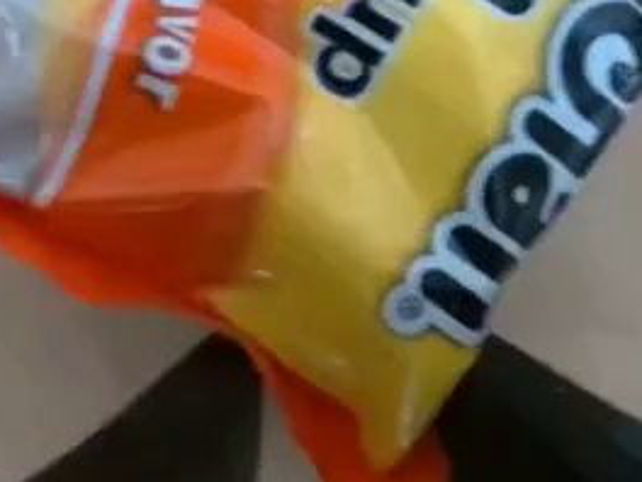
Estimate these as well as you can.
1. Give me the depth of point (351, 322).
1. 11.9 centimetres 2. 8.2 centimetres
2
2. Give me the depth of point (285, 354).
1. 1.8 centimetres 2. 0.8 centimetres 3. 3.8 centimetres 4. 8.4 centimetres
4
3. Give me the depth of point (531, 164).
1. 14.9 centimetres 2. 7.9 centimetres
2
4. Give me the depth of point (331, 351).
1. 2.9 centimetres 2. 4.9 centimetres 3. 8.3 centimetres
3
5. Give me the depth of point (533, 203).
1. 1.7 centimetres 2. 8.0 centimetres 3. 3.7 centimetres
2
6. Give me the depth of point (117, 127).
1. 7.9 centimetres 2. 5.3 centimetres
1
